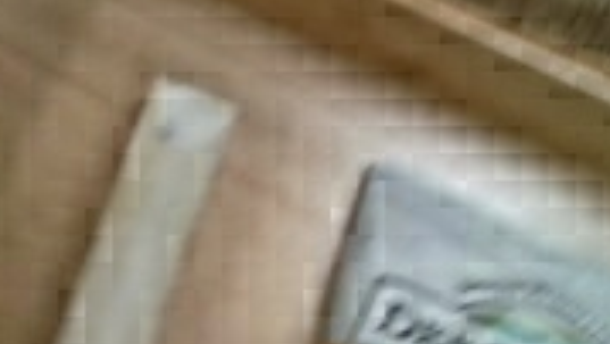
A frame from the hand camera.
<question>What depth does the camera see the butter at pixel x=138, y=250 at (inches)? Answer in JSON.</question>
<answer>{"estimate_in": 13.8}</answer>
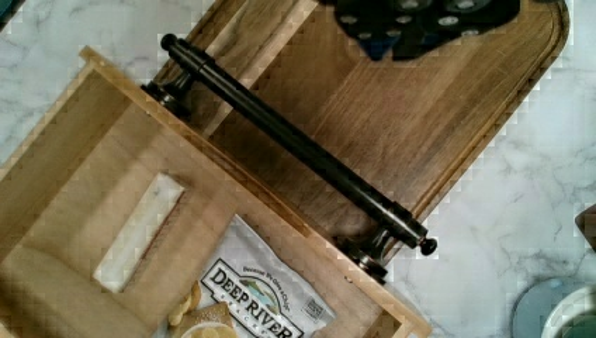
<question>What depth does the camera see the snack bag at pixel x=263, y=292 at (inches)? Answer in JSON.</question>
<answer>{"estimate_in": 15.5}</answer>
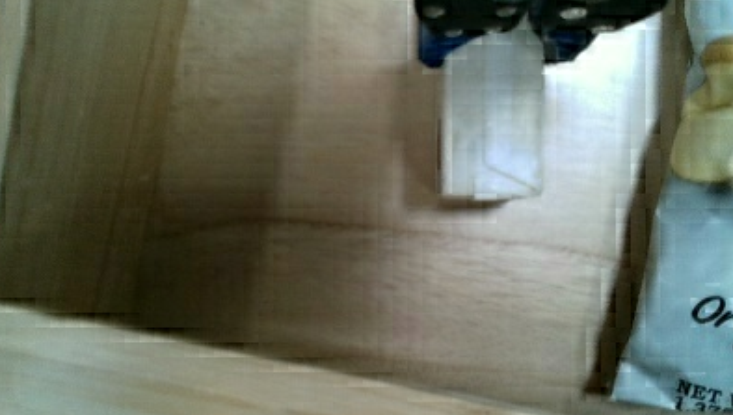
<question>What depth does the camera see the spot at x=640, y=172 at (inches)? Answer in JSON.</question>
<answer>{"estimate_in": 8.2}</answer>
